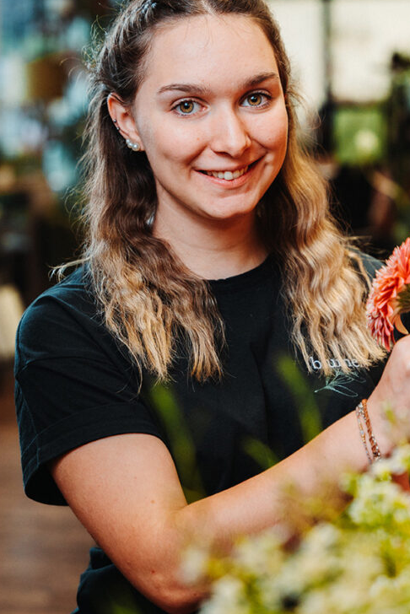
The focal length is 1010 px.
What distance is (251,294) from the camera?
1368 millimetres

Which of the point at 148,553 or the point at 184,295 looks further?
the point at 184,295

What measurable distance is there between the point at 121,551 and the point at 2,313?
543 cm

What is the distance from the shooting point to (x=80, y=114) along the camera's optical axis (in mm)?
8150

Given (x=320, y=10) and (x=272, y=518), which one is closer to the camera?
(x=272, y=518)

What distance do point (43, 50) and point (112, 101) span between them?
7457mm

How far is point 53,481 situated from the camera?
1187 mm

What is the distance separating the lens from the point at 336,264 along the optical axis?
1.44 m

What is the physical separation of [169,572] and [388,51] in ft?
37.0

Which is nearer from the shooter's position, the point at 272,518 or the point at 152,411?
the point at 272,518

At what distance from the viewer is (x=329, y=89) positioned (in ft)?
38.9

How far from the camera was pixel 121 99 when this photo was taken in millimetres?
1380

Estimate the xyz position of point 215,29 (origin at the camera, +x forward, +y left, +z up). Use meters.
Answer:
(1.25, -0.01, 0.34)

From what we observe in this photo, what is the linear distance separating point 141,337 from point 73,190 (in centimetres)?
62

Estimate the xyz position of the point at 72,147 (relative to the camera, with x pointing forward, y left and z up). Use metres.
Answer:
(8.00, 1.04, 1.26)

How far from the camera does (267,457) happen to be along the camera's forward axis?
1.15 m

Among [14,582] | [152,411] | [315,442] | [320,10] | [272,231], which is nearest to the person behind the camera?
[315,442]

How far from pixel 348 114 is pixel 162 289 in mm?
7102

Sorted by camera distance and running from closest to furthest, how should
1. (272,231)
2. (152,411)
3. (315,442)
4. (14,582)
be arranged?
(315,442) → (152,411) → (272,231) → (14,582)

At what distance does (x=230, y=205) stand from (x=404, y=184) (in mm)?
3489

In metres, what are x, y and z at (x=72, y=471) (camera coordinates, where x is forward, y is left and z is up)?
(1.12, 0.15, -0.18)

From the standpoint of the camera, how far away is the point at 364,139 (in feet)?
20.3

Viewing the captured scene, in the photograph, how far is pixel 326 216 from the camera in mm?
1516
